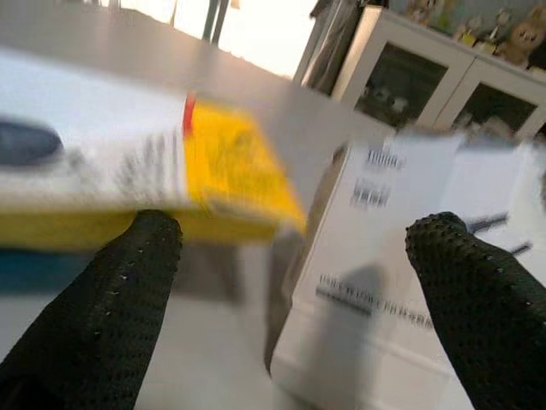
[request] How far away does the yellow package located at x=127, y=171 sit from the point where this was shot?
[reply] 114 millimeters.
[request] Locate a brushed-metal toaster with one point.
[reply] No brushed-metal toaster in this image.
[request] What is the depth value of the point at x=367, y=63?
[reply] 1017 millimeters.
